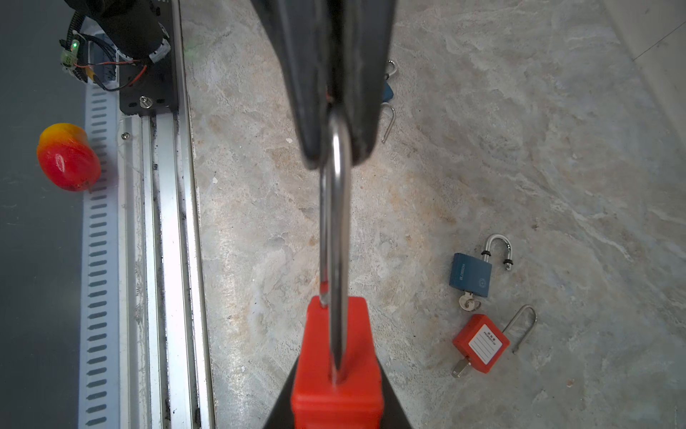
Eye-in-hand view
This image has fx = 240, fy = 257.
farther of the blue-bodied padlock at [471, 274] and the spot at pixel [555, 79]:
spot at pixel [555, 79]
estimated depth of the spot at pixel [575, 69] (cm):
39
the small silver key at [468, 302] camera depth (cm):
29
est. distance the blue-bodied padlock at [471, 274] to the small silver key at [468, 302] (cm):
3
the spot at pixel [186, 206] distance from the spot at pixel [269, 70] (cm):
22
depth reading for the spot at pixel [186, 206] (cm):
31
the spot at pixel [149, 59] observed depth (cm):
33
